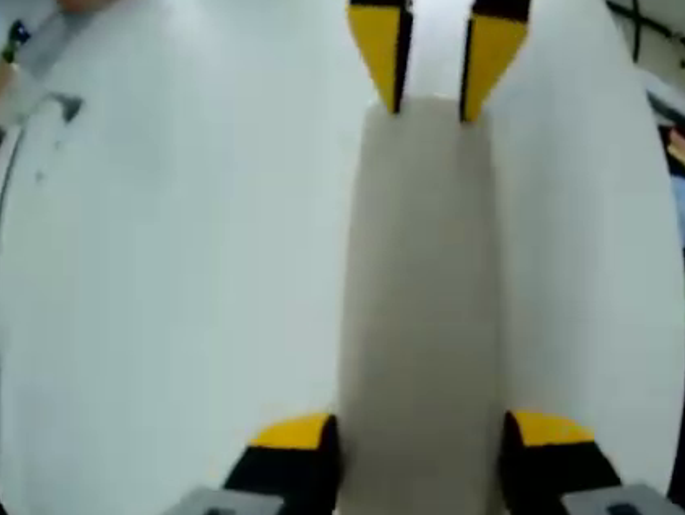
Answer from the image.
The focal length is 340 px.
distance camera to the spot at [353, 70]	19.9 cm
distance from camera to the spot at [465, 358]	10.2 cm
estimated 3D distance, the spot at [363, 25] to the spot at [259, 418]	16.7 cm
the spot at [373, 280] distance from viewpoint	11.7 cm
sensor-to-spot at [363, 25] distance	10.7 cm
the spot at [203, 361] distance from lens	15.2 cm
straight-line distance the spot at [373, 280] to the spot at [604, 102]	19.5 cm
